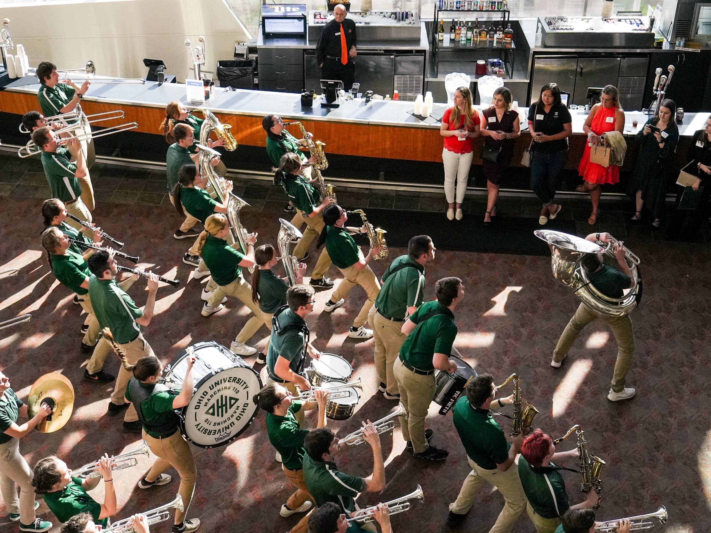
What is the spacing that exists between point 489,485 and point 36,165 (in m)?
6.74

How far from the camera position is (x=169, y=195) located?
9298 mm

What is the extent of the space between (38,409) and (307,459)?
1.55m

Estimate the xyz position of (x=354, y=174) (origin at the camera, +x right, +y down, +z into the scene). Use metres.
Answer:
(-0.01, -1.00, 9.74)

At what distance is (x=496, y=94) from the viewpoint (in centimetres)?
870

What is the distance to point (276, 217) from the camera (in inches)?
369

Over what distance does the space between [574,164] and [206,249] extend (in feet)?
14.2

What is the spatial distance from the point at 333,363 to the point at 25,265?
3894 millimetres

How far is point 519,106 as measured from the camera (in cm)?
1158

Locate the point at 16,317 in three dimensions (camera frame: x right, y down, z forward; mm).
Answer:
(-2971, 446, 7832)

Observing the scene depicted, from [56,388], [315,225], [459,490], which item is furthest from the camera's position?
[315,225]

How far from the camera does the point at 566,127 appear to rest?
8683 millimetres

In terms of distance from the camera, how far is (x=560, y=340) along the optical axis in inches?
277

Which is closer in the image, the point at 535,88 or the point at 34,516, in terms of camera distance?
the point at 34,516

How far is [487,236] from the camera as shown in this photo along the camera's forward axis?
903 centimetres

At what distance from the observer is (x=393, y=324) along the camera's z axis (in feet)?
21.0

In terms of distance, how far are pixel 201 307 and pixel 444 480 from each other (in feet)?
9.60

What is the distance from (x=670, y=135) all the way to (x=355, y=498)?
5371 mm

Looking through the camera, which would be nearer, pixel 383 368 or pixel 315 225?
pixel 383 368

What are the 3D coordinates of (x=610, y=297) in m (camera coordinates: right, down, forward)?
(1.83, 0.22, 6.33)

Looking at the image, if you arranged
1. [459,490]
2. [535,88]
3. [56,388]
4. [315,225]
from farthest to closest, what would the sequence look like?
[535,88] → [315,225] → [459,490] → [56,388]

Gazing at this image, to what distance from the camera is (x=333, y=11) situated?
11808 mm

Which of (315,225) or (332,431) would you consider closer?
(332,431)
